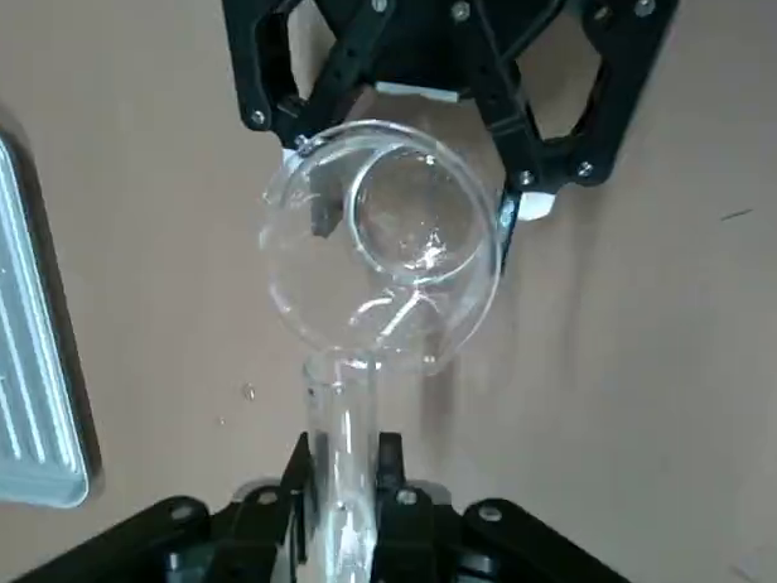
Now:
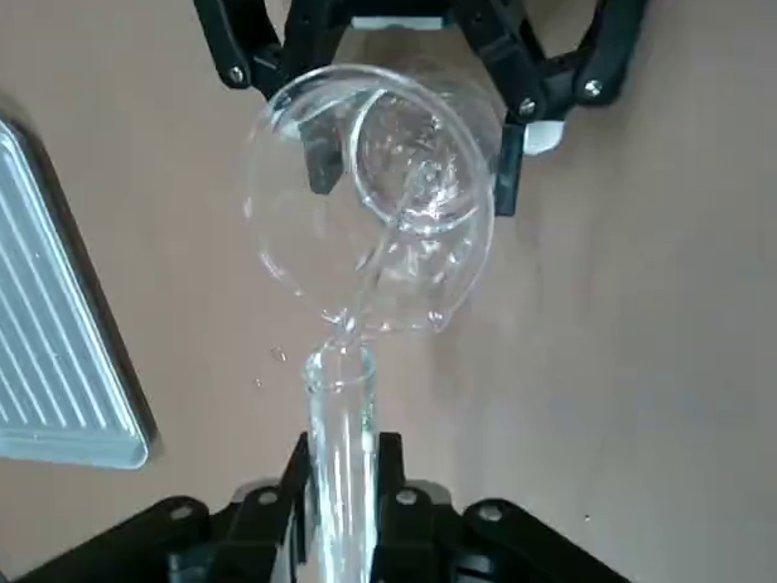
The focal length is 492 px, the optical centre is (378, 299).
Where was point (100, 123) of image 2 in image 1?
[98, 146]
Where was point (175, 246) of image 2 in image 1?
[156, 275]
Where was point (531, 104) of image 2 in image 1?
[530, 175]
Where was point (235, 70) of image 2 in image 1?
[257, 113]
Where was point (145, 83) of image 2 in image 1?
[152, 115]
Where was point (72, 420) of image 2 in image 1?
[6, 451]
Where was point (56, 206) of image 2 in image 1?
[34, 222]
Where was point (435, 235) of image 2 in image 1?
[426, 286]
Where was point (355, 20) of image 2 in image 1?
[378, 84]
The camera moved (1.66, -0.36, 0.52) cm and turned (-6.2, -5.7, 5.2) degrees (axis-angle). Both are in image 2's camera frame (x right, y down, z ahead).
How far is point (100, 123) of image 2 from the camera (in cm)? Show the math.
In image 1: (98, 146)
Lens distortion: small
With the camera's turn undone = (98, 146) rotated by (6.2, 5.7, -5.2) degrees = (136, 119)
Shift in x = 136 - 100 = 36 px
Pixels from centre = 136 - 378 = -242 px
Depth = (focal length * move right - pixels from centre * move ahead) / shift = (492 * 1.66 - (-242) * 0.52) / 36 = (816.72 - (-125.84)) / 36 = 942.56 / 36 = 26.2 cm
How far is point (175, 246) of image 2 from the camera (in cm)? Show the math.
In image 1: (156, 275)
Lens distortion: small
With the camera's turn undone = (156, 275) rotated by (6.2, 5.7, -5.2) degrees = (207, 241)
Shift in x = 207 - 175 = 32 px
Pixels from centre = 207 - 378 = -171 px
Depth = (focal length * move right - pixels from centre * move ahead) / shift = (492 * 1.66 - (-171) * 0.52) / 32 = (816.72 - (-88.92)) / 32 = 905.64 / 32 = 28.3 cm
